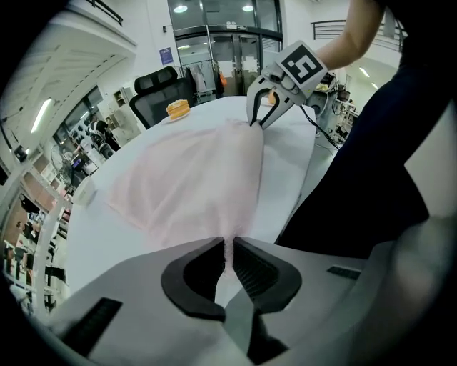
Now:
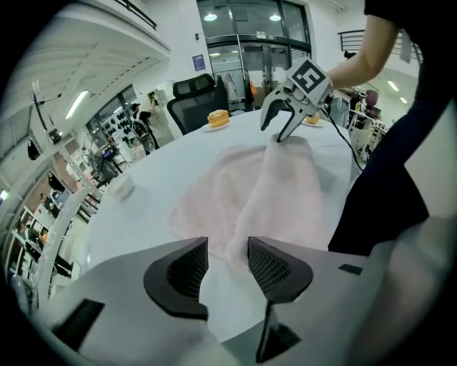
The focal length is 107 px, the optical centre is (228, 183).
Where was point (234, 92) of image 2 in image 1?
[203, 84]
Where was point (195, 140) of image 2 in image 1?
[157, 133]
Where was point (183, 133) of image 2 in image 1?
[147, 128]
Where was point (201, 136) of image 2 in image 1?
[161, 128]
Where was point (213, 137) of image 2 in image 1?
[172, 128]
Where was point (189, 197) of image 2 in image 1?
[140, 190]
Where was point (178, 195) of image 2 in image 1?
[131, 190]
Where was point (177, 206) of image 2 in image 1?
[129, 201]
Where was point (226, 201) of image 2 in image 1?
[171, 187]
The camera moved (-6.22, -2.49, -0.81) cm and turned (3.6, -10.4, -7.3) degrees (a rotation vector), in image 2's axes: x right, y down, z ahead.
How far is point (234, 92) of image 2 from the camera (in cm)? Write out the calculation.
In image 1: (203, 84)
Lens distortion: too large to triangulate
Depth by eye ≈ 264.1 cm
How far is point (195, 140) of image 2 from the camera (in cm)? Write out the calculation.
In image 1: (157, 133)
Lens distortion: too large to triangulate
Depth by eye ≈ 45.3 cm
